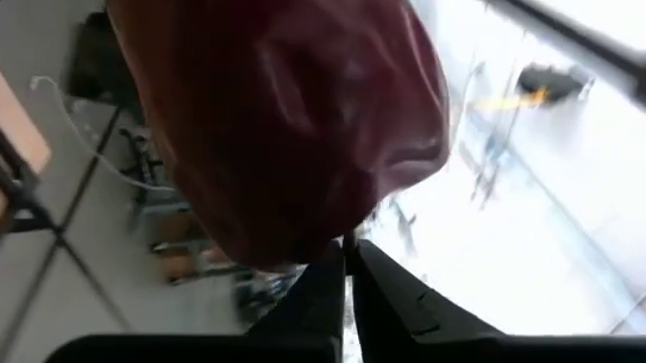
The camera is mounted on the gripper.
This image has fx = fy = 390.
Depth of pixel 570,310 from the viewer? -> 267.3 centimeters
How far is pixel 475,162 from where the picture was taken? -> 371.0 centimeters
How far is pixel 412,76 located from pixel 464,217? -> 406.7 centimeters
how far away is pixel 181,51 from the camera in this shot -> 7.6 centimeters
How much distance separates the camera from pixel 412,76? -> 8.9 centimeters
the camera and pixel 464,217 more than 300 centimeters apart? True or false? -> true
